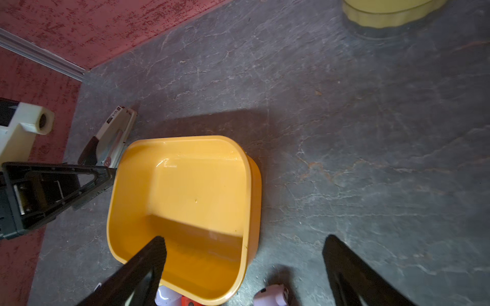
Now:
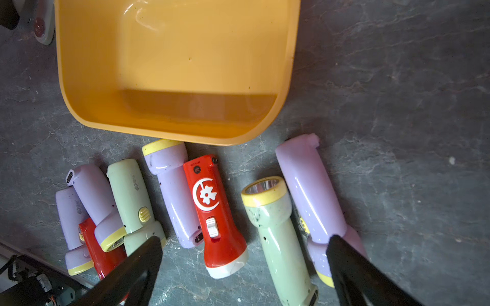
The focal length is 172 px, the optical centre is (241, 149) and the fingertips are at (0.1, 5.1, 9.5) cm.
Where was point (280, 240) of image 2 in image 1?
out of view
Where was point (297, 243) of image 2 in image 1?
out of view
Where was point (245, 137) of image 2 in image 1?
[225, 298]
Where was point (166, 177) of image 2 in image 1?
out of view
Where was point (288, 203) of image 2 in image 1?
out of view
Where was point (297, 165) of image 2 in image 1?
out of view
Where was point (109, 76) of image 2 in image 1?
[140, 208]
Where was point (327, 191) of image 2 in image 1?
out of view
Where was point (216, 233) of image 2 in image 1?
out of view
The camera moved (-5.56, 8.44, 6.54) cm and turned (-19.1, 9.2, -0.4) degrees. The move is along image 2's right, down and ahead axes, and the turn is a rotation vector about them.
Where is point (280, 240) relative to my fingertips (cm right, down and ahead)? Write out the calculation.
Same point in image 1: out of view, so can't triangulate
Depth ≈ 16.1 cm
Right of the camera ≈ 3.6 cm
Down from the camera ≈ 7.9 cm
Offset = (right, down, depth) - fingertips = (3.6, 7.9, 16.1) - (0.1, 5.1, 9.5) = (3.5, 2.8, 6.6) cm
Between the fingers? no
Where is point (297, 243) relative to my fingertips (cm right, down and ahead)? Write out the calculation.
Same point in image 1: out of view, so can't triangulate
Depth ≈ 16.8 cm
Right of the camera ≈ 5.5 cm
Down from the camera ≈ 8.5 cm
Offset = (right, down, depth) - fingertips = (5.5, 8.5, 16.8) - (0.1, 5.1, 9.5) = (5.4, 3.4, 7.3) cm
Between the fingers? no
